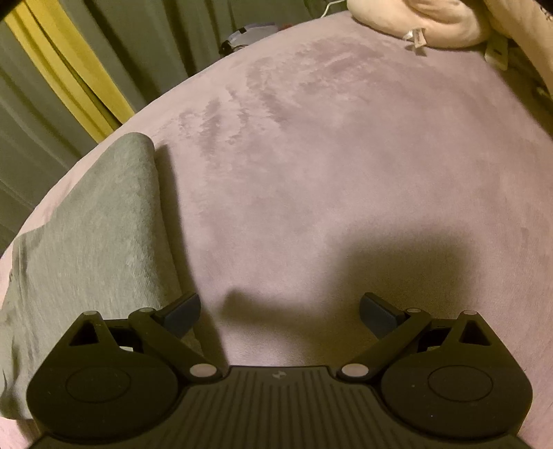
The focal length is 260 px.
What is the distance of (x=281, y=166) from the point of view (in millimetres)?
221

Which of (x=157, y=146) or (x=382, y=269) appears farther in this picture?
(x=157, y=146)

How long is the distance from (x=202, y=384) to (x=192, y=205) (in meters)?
0.199

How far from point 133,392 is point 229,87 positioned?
35.8cm

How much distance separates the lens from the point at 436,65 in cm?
23.2

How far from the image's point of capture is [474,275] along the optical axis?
0.456 ft

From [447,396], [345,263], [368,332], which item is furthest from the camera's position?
[345,263]

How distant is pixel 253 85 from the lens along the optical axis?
0.955ft

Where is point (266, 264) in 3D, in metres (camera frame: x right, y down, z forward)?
(-0.010, 0.021, 0.186)

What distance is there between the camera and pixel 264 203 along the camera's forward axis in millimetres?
209

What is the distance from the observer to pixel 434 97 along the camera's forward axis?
0.211 m

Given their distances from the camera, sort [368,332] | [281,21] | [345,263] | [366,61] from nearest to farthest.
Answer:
[368,332], [345,263], [366,61], [281,21]

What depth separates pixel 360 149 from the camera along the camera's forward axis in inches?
8.13

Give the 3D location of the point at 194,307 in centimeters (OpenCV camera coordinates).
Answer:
(-4.4, 3.7, 12.2)

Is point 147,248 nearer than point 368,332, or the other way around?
point 368,332

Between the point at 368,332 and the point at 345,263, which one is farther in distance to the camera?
the point at 345,263

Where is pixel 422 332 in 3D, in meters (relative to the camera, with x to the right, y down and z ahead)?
(0.048, 0.033, 0.075)

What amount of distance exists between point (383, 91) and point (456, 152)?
0.348 feet

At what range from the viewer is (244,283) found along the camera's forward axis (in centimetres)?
18.5

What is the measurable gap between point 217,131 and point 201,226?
0.397 ft

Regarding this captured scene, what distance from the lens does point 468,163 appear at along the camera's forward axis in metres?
0.172

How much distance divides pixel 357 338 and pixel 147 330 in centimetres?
12.3

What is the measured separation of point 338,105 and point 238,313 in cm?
21.7
